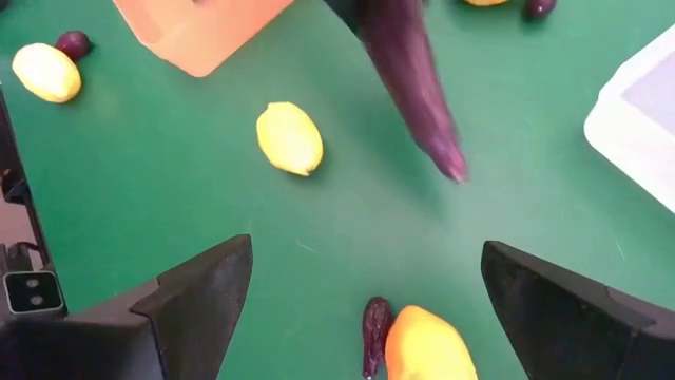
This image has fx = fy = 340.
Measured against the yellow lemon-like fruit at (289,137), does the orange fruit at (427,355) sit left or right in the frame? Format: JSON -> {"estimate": "right"}
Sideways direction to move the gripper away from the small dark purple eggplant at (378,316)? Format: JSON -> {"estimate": "left"}
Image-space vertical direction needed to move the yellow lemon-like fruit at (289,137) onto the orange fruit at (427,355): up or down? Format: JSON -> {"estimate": "down"}
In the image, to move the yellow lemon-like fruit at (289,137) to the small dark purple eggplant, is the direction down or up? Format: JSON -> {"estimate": "down"}
